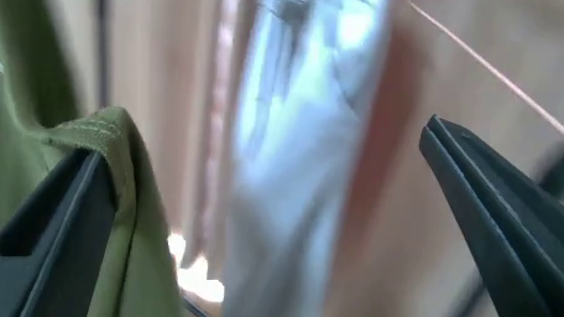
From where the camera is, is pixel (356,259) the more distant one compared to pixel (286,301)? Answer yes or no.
Yes

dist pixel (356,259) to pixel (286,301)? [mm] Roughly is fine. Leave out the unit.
397

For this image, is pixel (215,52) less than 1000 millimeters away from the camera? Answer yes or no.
Yes

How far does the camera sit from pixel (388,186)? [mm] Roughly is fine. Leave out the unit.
763

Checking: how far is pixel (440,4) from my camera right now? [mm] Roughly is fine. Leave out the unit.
594

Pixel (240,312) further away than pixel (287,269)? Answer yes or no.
Yes

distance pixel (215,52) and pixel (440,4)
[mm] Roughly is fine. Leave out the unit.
421

